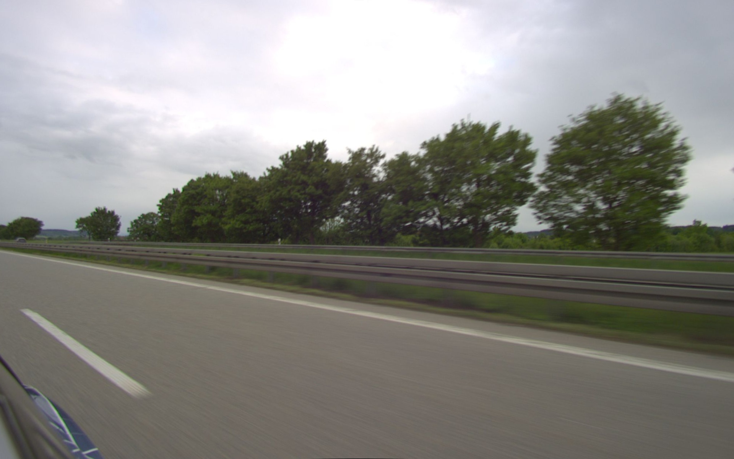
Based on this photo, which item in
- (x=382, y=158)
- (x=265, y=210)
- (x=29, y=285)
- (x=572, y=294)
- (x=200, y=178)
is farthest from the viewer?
(x=200, y=178)

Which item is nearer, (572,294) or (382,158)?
(572,294)

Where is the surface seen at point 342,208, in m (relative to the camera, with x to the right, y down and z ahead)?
(-1.96, -1.97, 39.79)

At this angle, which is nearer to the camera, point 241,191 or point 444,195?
point 444,195

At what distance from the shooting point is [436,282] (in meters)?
7.41

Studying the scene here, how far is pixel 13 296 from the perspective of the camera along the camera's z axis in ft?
31.3

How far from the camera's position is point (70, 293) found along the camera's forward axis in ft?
32.5

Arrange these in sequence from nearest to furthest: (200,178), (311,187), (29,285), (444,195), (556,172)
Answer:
1. (29,285)
2. (556,172)
3. (444,195)
4. (311,187)
5. (200,178)

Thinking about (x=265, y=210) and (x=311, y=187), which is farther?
(x=265, y=210)

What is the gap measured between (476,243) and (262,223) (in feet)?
101

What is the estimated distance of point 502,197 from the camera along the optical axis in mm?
27280

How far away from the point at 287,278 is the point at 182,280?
348cm

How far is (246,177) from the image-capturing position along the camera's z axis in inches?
2237

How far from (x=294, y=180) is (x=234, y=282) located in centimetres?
2844

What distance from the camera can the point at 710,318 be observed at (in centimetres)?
552

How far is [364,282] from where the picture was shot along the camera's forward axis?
33.3ft

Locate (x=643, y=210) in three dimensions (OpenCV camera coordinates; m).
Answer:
(15.80, -0.94, 21.33)

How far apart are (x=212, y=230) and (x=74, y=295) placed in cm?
4763

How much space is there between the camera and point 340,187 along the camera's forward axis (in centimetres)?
3794

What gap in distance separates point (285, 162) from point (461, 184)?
2253cm

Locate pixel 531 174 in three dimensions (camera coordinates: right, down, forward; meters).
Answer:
(12.37, -3.78, 27.68)

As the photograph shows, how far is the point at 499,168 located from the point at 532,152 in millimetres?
3391

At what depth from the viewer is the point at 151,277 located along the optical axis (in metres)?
13.7
